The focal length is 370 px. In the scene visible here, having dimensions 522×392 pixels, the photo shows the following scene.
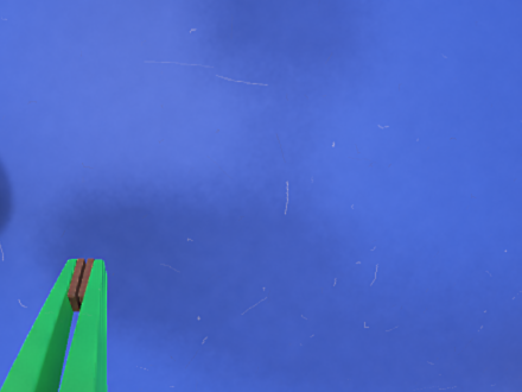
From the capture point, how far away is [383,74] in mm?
142

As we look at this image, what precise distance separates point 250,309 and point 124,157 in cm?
9.3

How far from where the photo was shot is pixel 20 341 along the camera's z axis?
0.164 metres

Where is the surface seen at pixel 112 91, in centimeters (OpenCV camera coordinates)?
(-5.5, -4.0, 12.8)

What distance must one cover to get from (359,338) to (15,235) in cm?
18.7

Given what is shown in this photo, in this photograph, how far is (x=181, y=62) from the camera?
0.129 meters

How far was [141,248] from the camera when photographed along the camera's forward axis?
0.504ft

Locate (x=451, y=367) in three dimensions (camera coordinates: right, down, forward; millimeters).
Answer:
(142, 117, 223)

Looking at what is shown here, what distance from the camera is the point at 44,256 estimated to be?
0.485 ft

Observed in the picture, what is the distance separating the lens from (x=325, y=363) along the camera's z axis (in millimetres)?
197

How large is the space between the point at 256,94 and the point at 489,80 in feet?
0.376

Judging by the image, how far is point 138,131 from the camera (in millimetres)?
135

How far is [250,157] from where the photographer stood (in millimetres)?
146

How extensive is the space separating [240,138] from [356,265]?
84 millimetres

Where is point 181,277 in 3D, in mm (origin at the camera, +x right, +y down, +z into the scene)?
(-36, 37, 162)

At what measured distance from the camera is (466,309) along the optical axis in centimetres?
20.2
